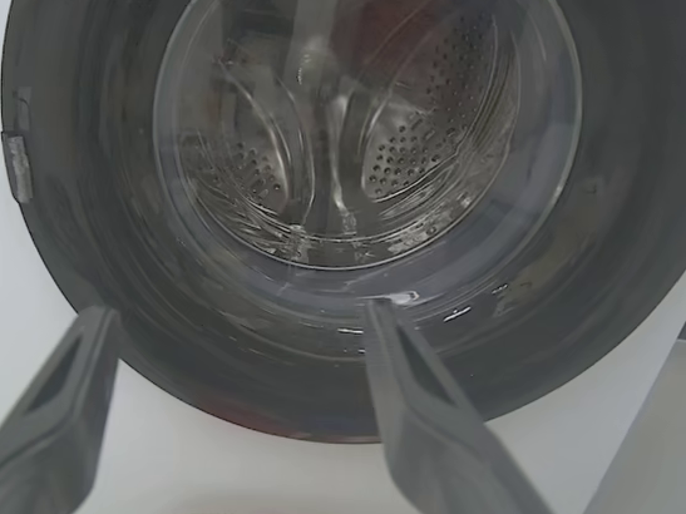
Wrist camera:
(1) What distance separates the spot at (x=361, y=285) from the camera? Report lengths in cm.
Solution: 54.1 cm
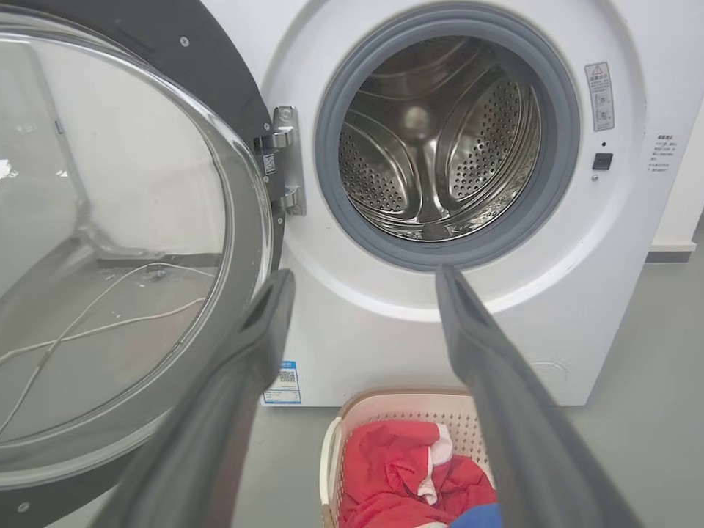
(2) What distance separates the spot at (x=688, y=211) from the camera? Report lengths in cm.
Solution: 102.8 cm
